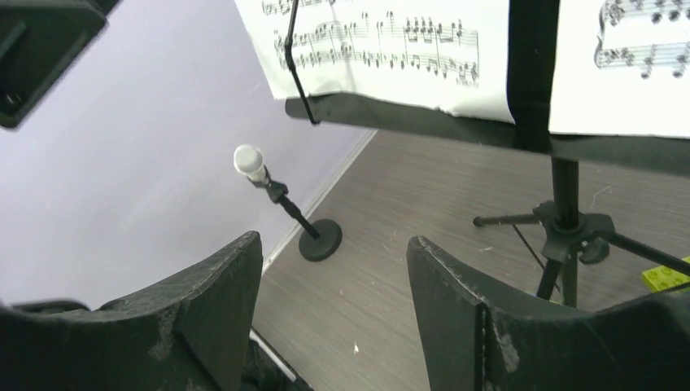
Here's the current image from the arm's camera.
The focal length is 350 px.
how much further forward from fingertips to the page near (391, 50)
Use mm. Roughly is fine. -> 133
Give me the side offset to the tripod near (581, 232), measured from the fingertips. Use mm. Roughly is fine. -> right 227
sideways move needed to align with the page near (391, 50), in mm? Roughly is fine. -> right 36
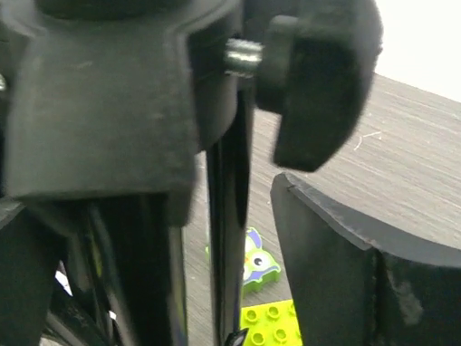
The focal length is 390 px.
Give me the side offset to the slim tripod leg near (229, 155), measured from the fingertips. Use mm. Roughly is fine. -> right 17
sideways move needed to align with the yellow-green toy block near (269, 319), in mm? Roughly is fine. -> right 67
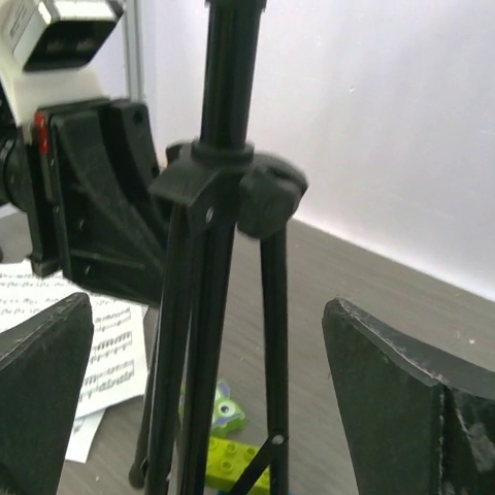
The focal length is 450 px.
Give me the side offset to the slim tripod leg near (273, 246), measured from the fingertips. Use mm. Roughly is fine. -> right 29
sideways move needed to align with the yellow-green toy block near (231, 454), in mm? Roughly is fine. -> right 16
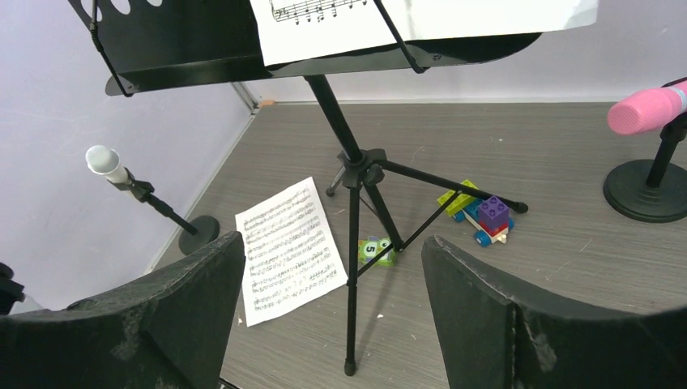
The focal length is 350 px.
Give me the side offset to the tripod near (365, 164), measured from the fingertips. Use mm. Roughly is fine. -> right 37
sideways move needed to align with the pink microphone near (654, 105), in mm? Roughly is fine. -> right 326
